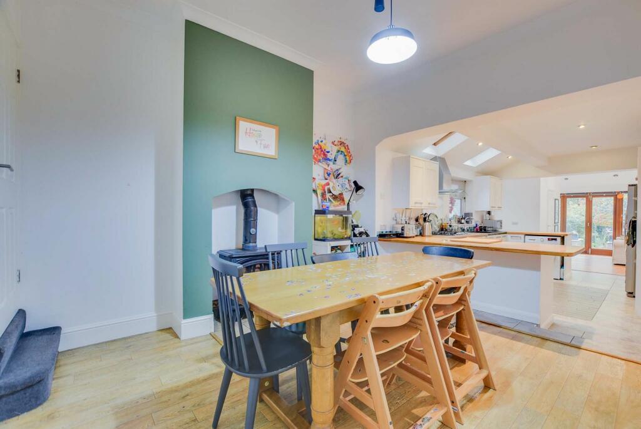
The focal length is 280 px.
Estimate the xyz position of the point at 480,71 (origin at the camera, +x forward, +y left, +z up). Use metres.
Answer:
(3.02, -1.70, 1.52)

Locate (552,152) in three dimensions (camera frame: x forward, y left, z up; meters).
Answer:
(6.04, -4.92, 1.32)

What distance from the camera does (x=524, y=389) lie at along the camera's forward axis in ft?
6.18

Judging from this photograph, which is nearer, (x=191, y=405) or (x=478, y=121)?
(x=191, y=405)

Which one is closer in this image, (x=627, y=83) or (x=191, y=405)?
(x=191, y=405)

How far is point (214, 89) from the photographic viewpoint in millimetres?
2768

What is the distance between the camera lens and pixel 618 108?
147 inches

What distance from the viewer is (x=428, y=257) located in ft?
8.59

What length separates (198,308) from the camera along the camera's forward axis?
271 cm

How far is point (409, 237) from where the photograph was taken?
172 inches

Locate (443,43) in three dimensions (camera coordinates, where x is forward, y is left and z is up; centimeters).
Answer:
(299, -129, 180)

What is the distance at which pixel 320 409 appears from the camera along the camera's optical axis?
130 centimetres

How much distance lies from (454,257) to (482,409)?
48.2 inches

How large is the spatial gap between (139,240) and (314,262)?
171 centimetres

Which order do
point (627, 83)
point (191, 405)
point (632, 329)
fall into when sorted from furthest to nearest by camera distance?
point (632, 329), point (627, 83), point (191, 405)

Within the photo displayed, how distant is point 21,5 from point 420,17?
3243mm

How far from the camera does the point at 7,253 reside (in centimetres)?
190

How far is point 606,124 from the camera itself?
4.32 meters

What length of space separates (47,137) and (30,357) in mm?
1641

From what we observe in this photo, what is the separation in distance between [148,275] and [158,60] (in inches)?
82.5

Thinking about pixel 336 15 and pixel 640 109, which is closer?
pixel 336 15

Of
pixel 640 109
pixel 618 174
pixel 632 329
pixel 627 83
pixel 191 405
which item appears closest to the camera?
pixel 191 405

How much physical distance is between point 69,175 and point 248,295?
2135 mm
